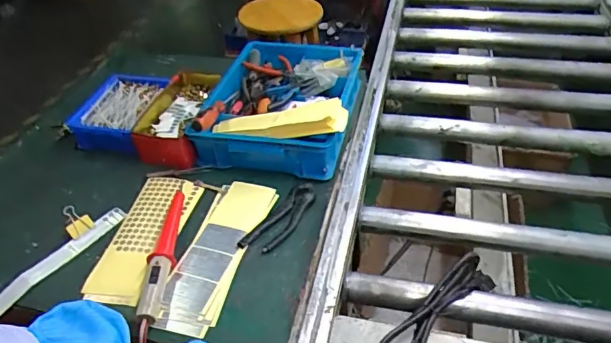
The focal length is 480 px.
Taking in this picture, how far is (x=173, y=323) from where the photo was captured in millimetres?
663

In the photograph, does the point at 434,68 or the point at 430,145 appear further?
the point at 434,68

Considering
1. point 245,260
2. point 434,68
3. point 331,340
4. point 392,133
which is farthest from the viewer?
point 434,68

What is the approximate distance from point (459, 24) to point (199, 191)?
98.3 cm

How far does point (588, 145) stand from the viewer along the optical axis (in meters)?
1.003

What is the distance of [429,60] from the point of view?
1224 mm

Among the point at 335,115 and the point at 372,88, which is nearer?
the point at 335,115

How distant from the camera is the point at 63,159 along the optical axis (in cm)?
89.9

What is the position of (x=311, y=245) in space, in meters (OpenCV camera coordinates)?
(0.009, 0.118, 0.760)

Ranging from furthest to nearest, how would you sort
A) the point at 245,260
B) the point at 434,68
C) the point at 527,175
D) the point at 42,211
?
1. the point at 434,68
2. the point at 527,175
3. the point at 42,211
4. the point at 245,260

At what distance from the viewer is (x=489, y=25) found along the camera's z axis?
1.432 m

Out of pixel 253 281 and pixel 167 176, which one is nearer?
pixel 253 281

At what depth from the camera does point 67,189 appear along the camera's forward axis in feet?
2.806

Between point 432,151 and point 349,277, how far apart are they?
49.8 centimetres

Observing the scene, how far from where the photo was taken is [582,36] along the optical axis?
136.2cm

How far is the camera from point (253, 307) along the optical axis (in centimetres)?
66.1

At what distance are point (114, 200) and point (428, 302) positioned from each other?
55.3 cm

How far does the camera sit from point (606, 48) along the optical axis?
131.2 centimetres

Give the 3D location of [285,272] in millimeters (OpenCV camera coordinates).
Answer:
(-30, 151, 709)

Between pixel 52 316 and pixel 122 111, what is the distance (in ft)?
2.114

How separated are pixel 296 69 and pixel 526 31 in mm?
812

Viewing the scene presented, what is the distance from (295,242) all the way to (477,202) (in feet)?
1.901

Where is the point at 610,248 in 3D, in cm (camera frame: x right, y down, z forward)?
(49.0, 12.5, 76.9)
